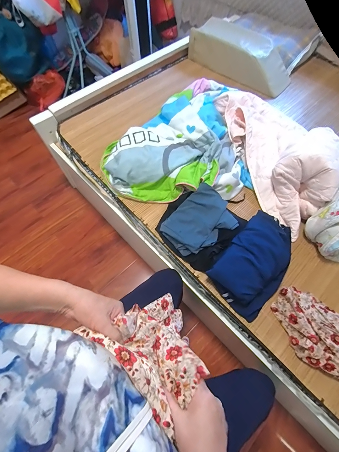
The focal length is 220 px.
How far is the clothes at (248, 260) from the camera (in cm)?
70.1
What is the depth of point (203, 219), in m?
0.752
